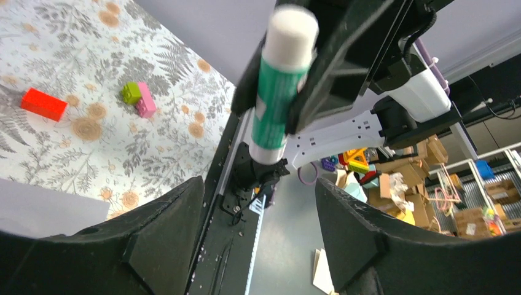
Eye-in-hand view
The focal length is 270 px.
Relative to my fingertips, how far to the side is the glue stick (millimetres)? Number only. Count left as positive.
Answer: -12
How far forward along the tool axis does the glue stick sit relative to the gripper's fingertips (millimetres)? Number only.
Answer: 5
